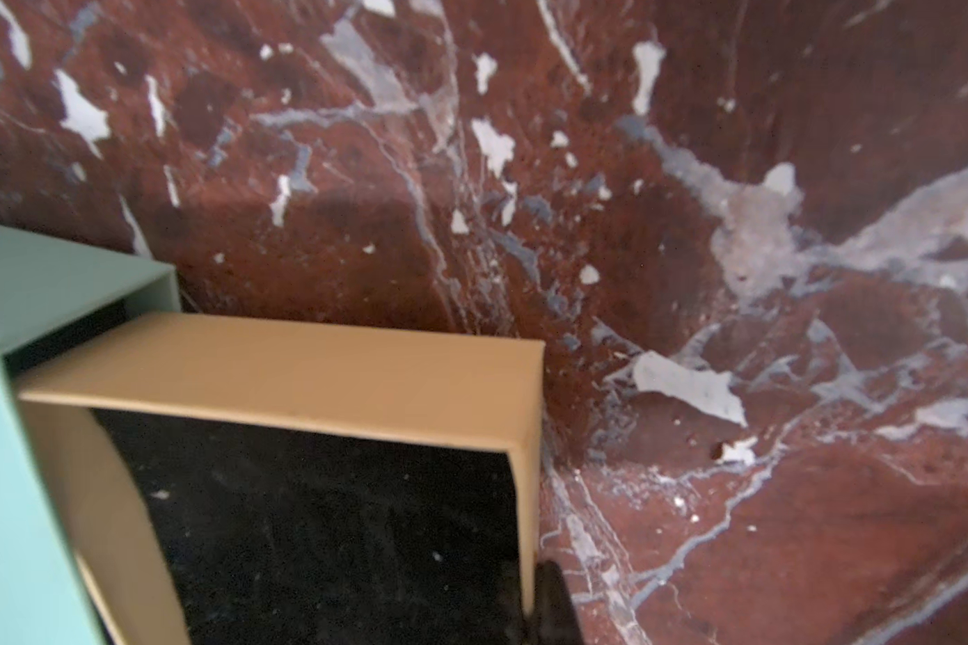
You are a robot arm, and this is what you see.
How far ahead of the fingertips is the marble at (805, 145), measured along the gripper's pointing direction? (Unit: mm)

around 21 mm

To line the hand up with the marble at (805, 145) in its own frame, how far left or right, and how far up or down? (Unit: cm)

5 cm right, 8 cm up

